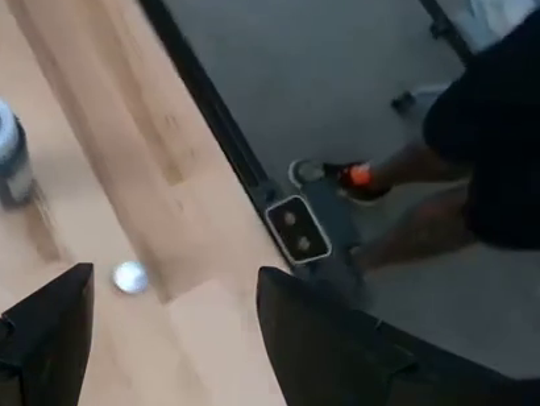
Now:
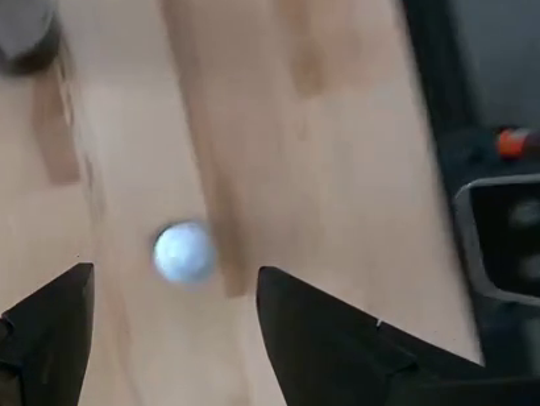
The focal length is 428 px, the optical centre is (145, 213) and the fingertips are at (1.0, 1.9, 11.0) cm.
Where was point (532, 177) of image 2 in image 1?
[285, 200]
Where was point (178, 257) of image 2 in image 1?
[128, 280]
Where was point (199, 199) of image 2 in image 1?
[131, 251]
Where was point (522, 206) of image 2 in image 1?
[287, 215]
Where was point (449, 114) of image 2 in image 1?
[251, 177]
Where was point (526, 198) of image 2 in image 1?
[287, 212]
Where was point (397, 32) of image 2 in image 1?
[213, 143]
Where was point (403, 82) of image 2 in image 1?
[223, 167]
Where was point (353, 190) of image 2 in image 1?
[214, 229]
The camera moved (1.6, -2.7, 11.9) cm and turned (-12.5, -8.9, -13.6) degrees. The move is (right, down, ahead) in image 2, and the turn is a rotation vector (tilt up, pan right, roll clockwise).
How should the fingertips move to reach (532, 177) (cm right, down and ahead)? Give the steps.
Same point in image 1: (285, 200)
Lens distortion: small
Without the rotation = (285, 200) rotated by (12.5, 8.9, 13.6) degrees = (378, 146)
Shift in x = 378 - 532 = -154 px
Pixels from centre = 378 - 145 = 233 px
Depth = (focal length * move right - pixels from centre * move ahead) / shift = (428 * 1.6 - 233 * 11.9) / (-154) = (684.8 - 2772.7) / (-154) = -2087.9 / (-154) = 13.6 cm
Right of the camera ≈ 12.5 cm
Down from the camera ≈ -1.2 cm
From the fingertips = (right, down, depth) - fingertips = (12.5, -1.2, 13.6) - (1.0, 1.9, 11.0) = (11.5, -3.1, 2.6) cm
Would closing now pinch that exact spot? no
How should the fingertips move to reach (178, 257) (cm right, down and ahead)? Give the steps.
Same point in image 1: (128, 280)
Lens distortion: small
Without the rotation = (128, 280) rotated by (12.5, 8.9, 13.6) degrees = (190, 189)
Shift in y = 189 - 257 = -68 px
Pixels from centre = 189 - 213 = -24 px
Depth = (focal length * move down - pixels from centre * move ahead) / shift = (428 * (-2.7) - (-24) * 11.9) / (-68) = (-1155.6 - (-285.6)) / (-68) = -870 / (-68) = 12.8 cm
Right of the camera = (x - centre x) * depth / focal length = (178 - 145) * 12.8 / 428 = 1.0 cm
Down from the camera = (y - centre y) * depth / focal length = (257 - 213) * 12.8 / 428 = 1.3 cm
From the fingertips = (right, down, depth) - fingertips = (1.0, 1.3, 12.8) - (1.0, 1.9, 11.0) = (0.0, -0.6, 1.8) cm
Would closing now pinch that exact spot? no
